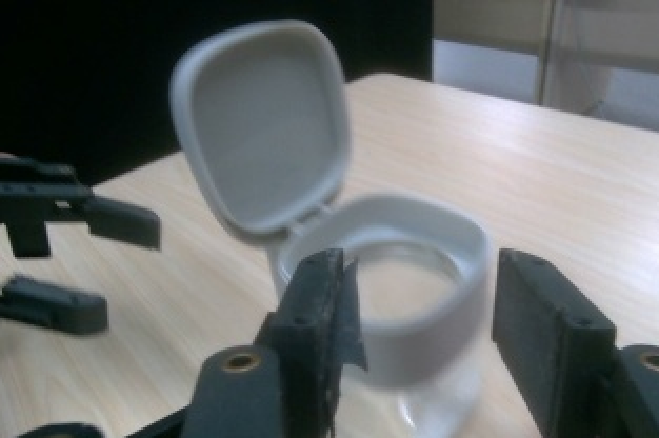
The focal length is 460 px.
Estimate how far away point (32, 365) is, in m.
0.29
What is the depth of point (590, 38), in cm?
152.5
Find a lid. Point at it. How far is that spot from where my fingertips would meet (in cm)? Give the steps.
Where the fingertips would meet: at (414, 279), depth ≈ 11.2 cm
Lid: at (260, 114), depth ≈ 17.6 cm
Ahead = object depth - fingertip depth = 17.6 - 11.2 = 6.4 cm
Right of the fingertips ≈ -5.4 cm
Down from the fingertips ≈ -6.0 cm
Total distance = √(ahead² + right² + down²) = √(6.4² + (-5.4)² + (-6.0)²) = 10.3 cm
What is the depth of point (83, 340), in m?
0.30
